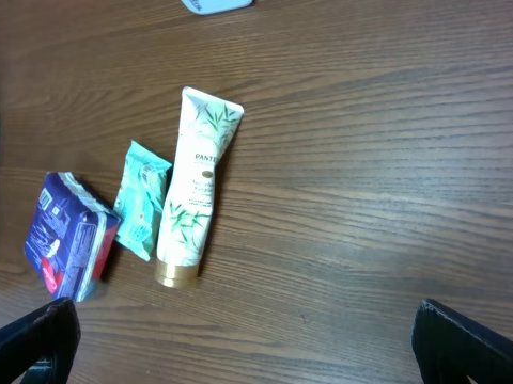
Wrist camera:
In screen terms, is the packet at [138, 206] up or down from the white tube?
=> Down.
If the goal is to move the gripper away from the white tube, is the correct sideways direction left or right?
=> Right.
Does shifting the gripper rightward move it toward the packet?
=> Nope.
